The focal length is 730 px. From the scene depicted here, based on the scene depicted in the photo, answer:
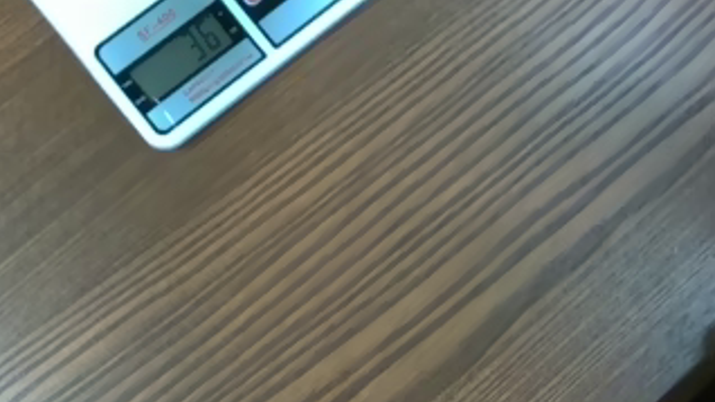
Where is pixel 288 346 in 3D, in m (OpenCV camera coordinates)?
(-0.035, 0.072, 0.358)

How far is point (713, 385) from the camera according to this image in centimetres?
39.4

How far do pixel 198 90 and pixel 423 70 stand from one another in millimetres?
120

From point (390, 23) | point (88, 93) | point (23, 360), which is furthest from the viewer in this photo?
point (390, 23)

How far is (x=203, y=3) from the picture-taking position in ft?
1.17

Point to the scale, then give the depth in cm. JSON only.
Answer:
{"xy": [196, 30], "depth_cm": 35.5}

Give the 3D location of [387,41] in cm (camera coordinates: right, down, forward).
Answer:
(1.5, -8.5, 39.4)

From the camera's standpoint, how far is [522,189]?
1.290 ft

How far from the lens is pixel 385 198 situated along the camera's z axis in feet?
1.24

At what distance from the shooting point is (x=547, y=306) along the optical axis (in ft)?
1.26

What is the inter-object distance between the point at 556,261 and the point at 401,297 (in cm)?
8.2

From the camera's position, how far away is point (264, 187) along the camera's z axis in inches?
14.51

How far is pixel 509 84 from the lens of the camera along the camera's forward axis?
0.40m

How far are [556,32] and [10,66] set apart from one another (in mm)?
290

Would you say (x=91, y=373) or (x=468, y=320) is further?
(x=468, y=320)

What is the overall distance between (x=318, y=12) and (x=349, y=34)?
2.6cm

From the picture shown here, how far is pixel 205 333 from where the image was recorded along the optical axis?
352 millimetres
